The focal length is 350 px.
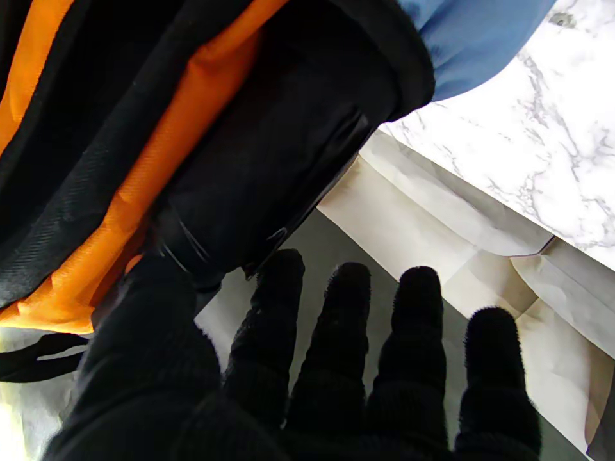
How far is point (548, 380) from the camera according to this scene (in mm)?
552

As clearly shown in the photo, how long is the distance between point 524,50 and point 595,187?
0.138m

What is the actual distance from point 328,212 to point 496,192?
0.378 m

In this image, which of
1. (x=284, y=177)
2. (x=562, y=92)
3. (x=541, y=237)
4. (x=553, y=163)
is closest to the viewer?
(x=284, y=177)

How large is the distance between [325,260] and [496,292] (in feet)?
1.049

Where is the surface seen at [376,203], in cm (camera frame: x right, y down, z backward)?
(14.2, -5.5, -72.4)

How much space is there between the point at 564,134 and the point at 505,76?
0.063m

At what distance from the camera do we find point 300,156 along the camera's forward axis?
93mm

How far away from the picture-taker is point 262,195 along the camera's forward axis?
3.66 inches

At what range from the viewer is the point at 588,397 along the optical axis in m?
0.531

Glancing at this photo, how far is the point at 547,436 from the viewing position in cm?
54.1

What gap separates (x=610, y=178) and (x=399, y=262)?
1.424 feet

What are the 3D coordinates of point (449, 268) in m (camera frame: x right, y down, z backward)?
(0.264, 0.072, -0.647)

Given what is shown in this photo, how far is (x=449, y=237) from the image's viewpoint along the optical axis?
65.9 cm

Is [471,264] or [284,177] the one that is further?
[471,264]

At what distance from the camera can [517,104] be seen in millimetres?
270

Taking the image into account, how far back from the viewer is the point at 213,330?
28.29 inches

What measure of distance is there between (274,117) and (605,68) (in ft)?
0.687

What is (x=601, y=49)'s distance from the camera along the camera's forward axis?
18.6 cm

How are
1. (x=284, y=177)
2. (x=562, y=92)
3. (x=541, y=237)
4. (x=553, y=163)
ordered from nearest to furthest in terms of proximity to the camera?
(x=284, y=177) → (x=562, y=92) → (x=553, y=163) → (x=541, y=237)

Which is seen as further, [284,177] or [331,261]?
[331,261]

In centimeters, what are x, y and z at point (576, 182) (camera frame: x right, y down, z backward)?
(22.9, -4.0, -29.5)

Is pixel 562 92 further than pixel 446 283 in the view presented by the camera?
No
